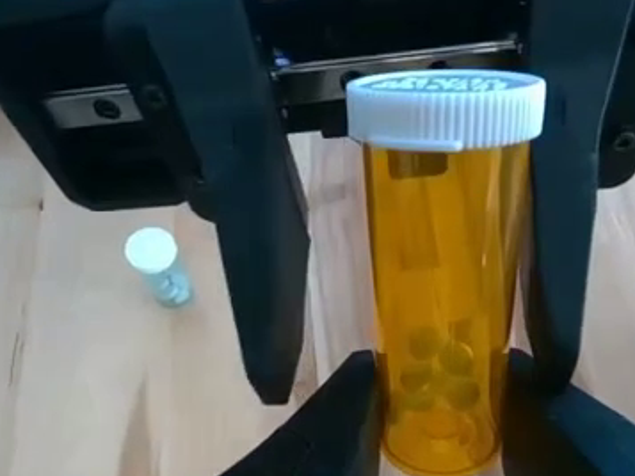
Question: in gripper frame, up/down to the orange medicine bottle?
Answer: up: 4.8 cm

